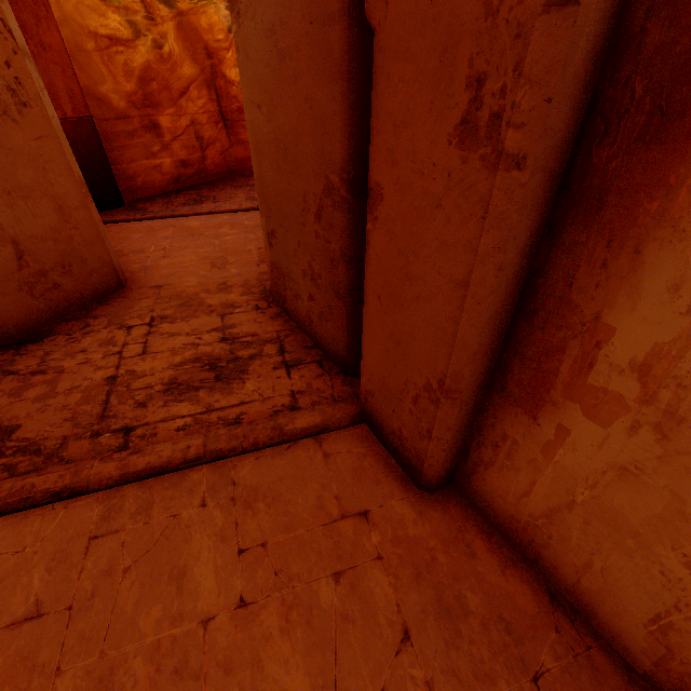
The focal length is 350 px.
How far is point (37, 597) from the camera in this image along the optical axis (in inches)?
86.9

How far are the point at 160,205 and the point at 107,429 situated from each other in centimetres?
743

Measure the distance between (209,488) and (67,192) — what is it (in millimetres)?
4241

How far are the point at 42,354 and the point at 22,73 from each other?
120 inches

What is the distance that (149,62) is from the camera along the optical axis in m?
8.24

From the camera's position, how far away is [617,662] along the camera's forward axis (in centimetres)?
197

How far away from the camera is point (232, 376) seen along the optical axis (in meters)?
3.83

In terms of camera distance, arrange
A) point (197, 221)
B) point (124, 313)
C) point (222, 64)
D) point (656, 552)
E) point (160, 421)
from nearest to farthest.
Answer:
point (656, 552)
point (160, 421)
point (124, 313)
point (197, 221)
point (222, 64)

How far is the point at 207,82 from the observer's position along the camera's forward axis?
9797mm

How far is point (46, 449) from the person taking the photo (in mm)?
3074

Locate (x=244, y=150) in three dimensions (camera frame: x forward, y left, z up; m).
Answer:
(11.32, 3.31, 6.39)

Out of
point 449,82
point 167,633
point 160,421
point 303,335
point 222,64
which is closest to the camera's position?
point 449,82

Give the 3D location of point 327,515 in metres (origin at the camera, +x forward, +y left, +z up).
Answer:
(2.62, 0.14, -1.29)

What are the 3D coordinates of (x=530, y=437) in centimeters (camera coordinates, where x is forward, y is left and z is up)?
(202, -108, -54)

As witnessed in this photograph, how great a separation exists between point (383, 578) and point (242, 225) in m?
7.28

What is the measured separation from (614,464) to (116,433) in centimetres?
377

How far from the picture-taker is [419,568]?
234 centimetres

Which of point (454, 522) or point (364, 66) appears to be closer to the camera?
point (364, 66)

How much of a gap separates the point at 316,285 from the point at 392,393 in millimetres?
1569

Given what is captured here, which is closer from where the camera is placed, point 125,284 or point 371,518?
point 371,518

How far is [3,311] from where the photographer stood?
413cm

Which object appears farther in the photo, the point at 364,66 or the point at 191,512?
the point at 191,512

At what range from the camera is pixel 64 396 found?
11.7 feet
